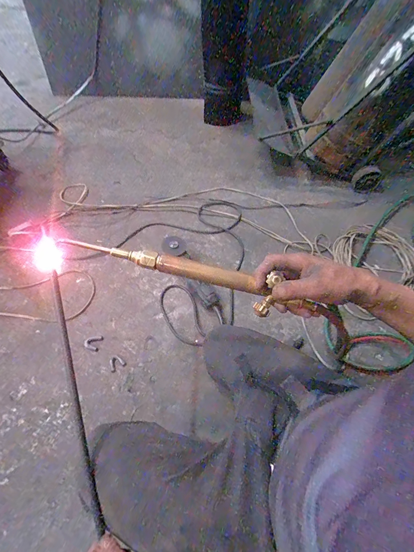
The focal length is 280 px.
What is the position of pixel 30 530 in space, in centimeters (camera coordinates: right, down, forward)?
(-38.3, 55.3, 61.3)

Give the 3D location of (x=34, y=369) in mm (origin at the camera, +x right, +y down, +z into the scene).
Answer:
(-486, 264, 796)

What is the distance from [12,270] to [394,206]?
5.088 ft

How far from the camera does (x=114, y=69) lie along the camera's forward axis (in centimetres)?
153.9

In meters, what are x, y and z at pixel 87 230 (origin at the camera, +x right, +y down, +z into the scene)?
(-0.465, -0.175, 1.093)

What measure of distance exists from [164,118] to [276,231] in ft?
2.981

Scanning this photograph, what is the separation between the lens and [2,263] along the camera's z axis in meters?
0.993

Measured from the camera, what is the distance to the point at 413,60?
0.866 m

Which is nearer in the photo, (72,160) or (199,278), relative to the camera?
(199,278)

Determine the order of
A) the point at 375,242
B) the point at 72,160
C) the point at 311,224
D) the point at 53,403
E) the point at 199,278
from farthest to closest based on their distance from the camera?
the point at 72,160
the point at 311,224
the point at 375,242
the point at 53,403
the point at 199,278

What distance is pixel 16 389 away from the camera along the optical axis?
763mm

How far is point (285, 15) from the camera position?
857 millimetres

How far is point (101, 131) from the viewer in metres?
1.496

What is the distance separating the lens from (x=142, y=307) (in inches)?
36.32

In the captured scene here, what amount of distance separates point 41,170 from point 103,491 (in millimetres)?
1324

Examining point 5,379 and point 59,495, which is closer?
point 59,495

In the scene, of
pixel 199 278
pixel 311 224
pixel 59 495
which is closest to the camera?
pixel 199 278

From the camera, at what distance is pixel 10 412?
73.3 cm

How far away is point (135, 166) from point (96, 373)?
92.0 centimetres

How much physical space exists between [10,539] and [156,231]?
0.915 metres

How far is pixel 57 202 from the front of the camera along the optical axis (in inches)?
44.84

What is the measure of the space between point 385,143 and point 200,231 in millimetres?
795

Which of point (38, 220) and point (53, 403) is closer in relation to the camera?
point (53, 403)
